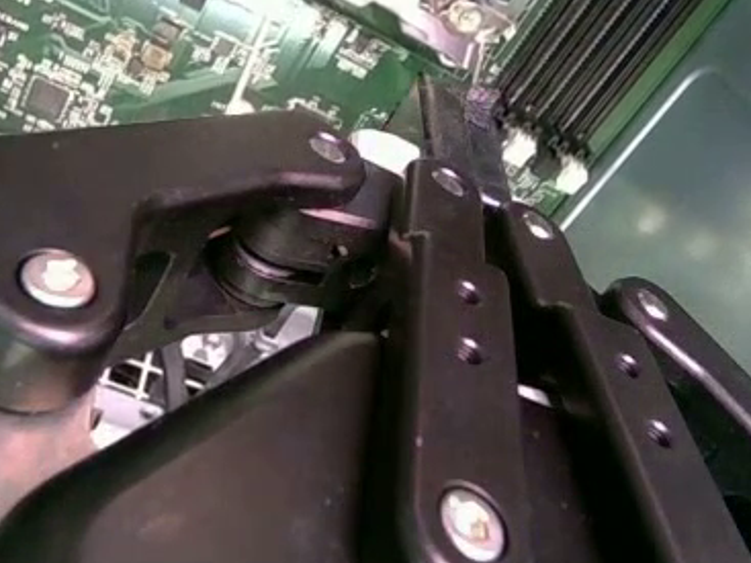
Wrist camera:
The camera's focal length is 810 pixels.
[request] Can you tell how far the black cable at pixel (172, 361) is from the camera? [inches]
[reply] about 8.9 inches
